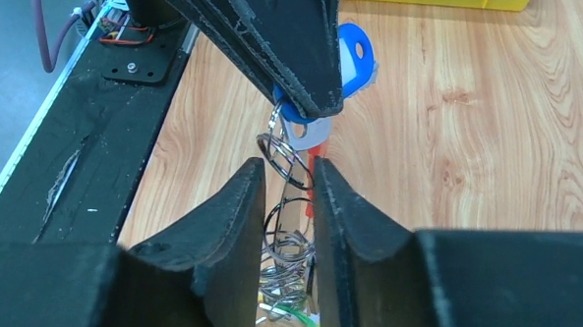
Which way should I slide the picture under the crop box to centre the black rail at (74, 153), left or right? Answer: right
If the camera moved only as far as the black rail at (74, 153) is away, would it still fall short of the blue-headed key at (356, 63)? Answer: no
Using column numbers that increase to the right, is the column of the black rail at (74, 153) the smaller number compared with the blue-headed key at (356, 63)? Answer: yes
